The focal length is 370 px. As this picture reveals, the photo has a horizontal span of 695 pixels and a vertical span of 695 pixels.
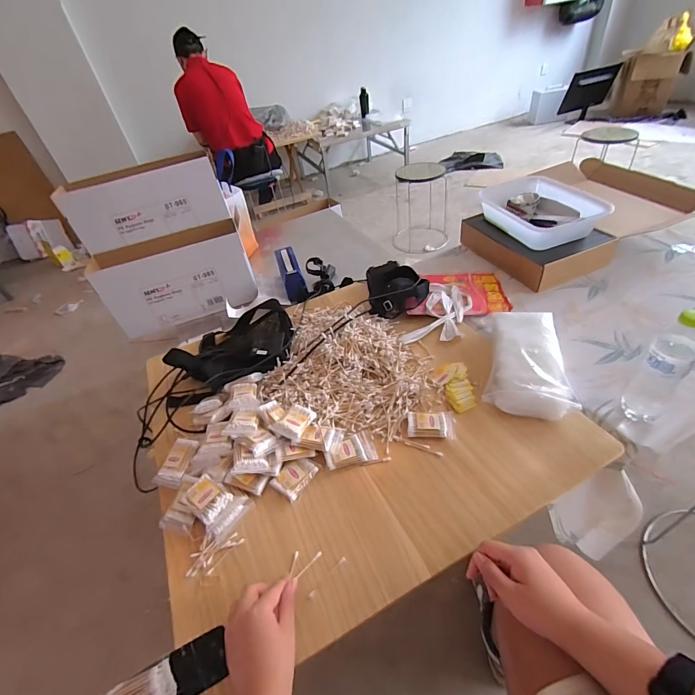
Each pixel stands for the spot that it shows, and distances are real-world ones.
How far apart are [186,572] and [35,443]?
1.41 metres

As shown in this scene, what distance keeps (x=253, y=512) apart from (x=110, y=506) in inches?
37.69

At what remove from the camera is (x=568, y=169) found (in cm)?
123.8

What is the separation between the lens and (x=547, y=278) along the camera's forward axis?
964 mm

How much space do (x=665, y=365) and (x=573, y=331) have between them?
0.32 meters

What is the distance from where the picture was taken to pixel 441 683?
82.0 cm

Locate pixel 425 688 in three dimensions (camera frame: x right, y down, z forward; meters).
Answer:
(0.176, 0.768, 0.825)

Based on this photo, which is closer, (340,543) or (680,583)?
(340,543)

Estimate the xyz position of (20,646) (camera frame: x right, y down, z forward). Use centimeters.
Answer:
(-93.3, 85.1, 104.5)

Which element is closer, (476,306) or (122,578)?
(476,306)

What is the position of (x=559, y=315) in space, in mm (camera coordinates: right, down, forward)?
(533, -80, 919)

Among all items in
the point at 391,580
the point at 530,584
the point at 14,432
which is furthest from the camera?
the point at 14,432

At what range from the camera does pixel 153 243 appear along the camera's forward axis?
3.773ft

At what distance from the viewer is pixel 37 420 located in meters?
1.62

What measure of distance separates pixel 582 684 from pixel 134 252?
4.448 feet

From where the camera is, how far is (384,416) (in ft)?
2.47

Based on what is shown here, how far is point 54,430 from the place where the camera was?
1.55m

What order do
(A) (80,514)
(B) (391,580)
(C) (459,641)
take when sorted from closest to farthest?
(B) (391,580) < (C) (459,641) < (A) (80,514)

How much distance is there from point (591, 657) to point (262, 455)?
0.51 metres

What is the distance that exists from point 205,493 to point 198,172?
2.924 ft

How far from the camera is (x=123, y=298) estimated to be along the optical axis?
1086mm

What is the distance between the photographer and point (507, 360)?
741mm

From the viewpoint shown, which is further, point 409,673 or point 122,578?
point 122,578
